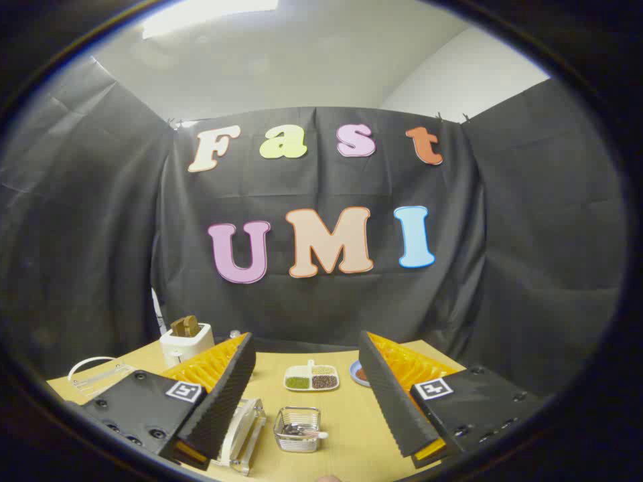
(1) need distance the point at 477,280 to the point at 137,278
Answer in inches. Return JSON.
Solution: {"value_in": 64.7}
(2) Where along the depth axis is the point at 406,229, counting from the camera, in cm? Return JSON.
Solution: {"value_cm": 92.4}
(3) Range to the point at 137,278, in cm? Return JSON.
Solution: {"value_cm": 77.1}
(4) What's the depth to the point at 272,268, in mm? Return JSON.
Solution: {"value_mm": 898}
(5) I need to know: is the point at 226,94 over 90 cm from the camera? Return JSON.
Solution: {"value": true}
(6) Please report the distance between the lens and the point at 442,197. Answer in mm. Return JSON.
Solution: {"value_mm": 971}
